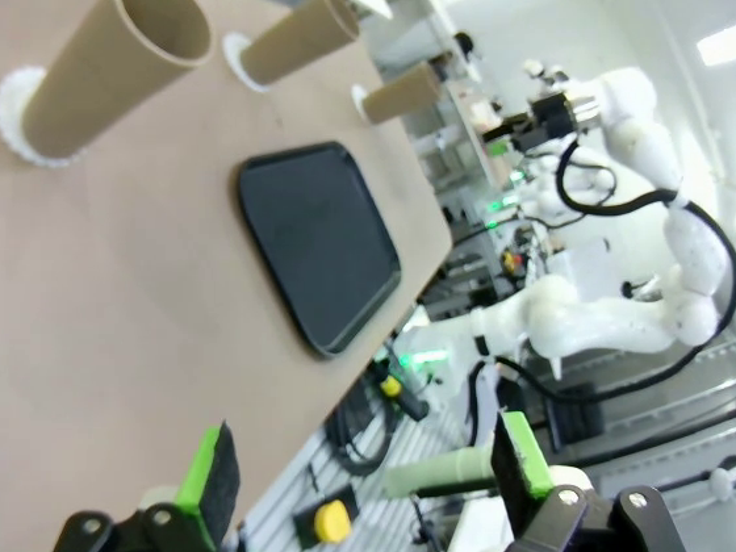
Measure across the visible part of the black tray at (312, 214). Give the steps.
Real size ≈ 26.3 cm
Opposite edges: (282, 153), (363, 325)
Size in the image = √((363 - 282)² + (325 - 153)²) = 190 px
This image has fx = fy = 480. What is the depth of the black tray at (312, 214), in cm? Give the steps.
Depth = focal length · real size / size in the image = 480 · 26.3 / 190 = 66.4 cm
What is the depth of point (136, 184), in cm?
41.4
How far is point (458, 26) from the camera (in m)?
3.611
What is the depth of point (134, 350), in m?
0.363
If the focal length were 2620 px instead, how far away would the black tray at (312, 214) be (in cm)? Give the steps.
Depth = focal length · real size / size in the image = 2620 · 26.3 / 190 = 362.7 cm
